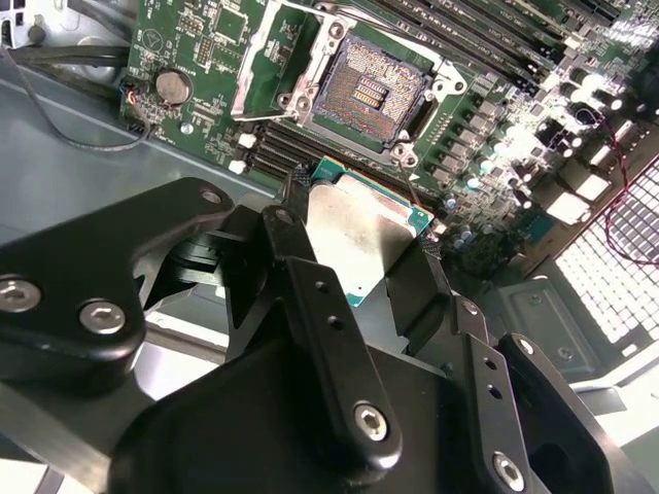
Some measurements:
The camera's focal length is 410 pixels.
camera range to the point at (553, 156) (inches): 10.8
sensor-to-point at (503, 31) distance (inches): 9.1
the point at (653, 352) camera distance (inches): 7.8
distance between the point at (408, 75) and the point at (503, 31) (inches): 2.3
far object the point at (418, 410) vs the point at (594, 191): point at (594, 191)
the point at (408, 75) depth estimate (inches): 9.7
